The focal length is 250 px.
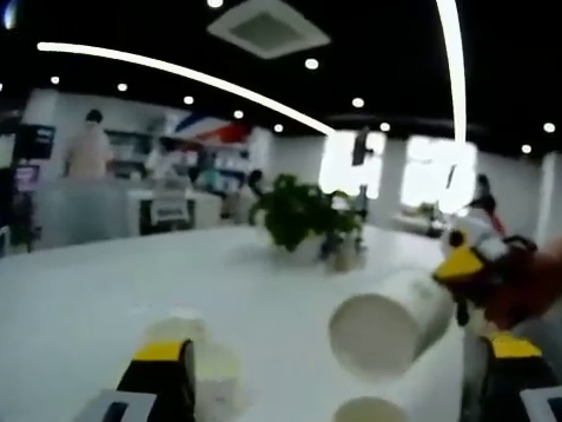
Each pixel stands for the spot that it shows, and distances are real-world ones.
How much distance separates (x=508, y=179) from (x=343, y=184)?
3.86 metres

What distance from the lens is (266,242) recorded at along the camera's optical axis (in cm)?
114.7

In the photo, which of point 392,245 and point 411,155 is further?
point 411,155

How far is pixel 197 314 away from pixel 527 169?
5908 millimetres

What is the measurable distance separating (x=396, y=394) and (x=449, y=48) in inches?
101.85

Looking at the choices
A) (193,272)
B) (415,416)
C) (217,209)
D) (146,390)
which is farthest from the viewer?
(217,209)

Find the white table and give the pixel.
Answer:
[68,298]

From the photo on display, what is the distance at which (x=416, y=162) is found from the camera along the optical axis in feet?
15.96

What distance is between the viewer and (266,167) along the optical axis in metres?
7.18

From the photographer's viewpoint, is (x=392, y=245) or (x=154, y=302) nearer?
(x=154, y=302)

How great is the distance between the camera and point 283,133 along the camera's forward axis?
22.721 feet

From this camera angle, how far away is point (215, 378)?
0.21 m

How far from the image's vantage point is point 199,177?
13.615 ft

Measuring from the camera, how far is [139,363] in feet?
0.25

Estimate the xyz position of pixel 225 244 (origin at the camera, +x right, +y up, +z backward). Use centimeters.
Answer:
(-23.5, -13.6, -103.3)

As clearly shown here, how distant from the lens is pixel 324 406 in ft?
0.84

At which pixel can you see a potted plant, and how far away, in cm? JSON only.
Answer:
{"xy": [304, 216], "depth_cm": 80.4}

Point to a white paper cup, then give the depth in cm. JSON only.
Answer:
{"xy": [384, 327], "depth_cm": 11.4}

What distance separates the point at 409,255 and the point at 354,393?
100.9 centimetres

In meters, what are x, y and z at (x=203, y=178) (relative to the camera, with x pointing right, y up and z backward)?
(-1.346, 0.564, -4.162)
